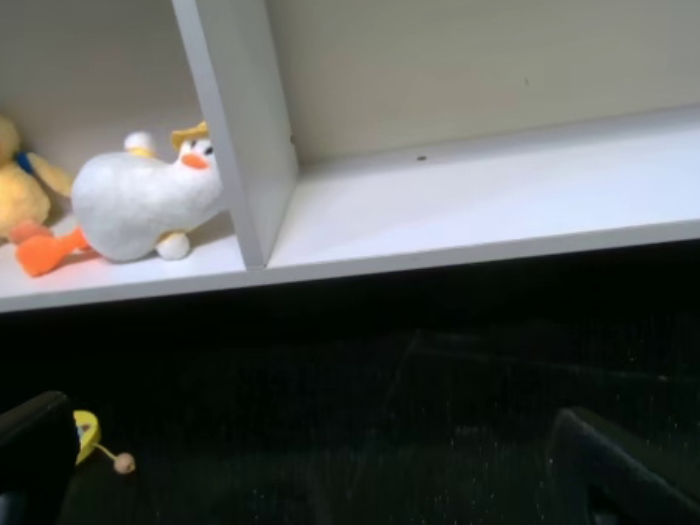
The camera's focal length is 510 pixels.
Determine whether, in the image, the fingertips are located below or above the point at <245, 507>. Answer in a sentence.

In the image, the fingertips are above the point at <245, 507>.

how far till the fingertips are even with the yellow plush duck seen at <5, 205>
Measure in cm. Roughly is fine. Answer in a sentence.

For the fingertips to be even with the yellow plush duck seen at <5, 205>, the arm must advance 31 centimetres.

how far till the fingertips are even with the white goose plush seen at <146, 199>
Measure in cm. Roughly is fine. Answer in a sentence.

For the fingertips to be even with the white goose plush seen at <146, 199>, the arm must advance 24 centimetres.

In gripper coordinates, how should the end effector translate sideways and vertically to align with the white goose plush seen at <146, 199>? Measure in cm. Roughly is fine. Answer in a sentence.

The sideways and vertical offset from the gripper's axis to the white goose plush seen at <146, 199> is 12 centimetres left and 6 centimetres down.

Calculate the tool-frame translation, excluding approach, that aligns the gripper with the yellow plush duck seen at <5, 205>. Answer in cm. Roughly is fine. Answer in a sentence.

The sideways and vertical offset from the gripper's axis to the yellow plush duck seen at <5, 205> is 27 centimetres left and 9 centimetres down.

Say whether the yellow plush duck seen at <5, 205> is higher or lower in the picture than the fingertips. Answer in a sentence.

The yellow plush duck seen at <5, 205> is higher in the picture.

